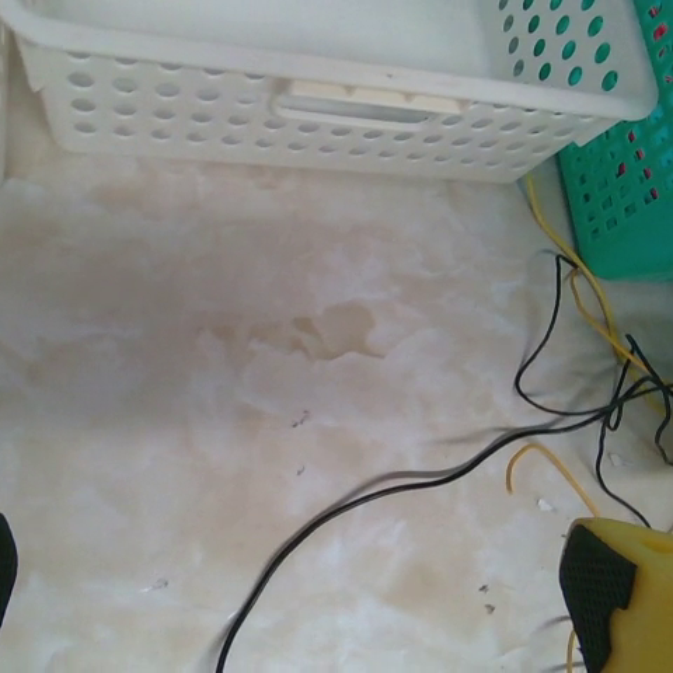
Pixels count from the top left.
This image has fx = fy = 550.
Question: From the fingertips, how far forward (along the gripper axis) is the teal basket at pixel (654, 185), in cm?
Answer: Around 17.9 centimetres.

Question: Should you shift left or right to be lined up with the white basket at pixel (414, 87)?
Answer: Right.

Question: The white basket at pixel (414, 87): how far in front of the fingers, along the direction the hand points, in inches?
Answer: Around 5.8 inches.

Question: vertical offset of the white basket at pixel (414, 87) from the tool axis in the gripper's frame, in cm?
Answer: Up: 6.7 centimetres.

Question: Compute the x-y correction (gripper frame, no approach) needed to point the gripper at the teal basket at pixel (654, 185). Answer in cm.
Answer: Right: 16.2 centimetres, up: 2.8 centimetres.

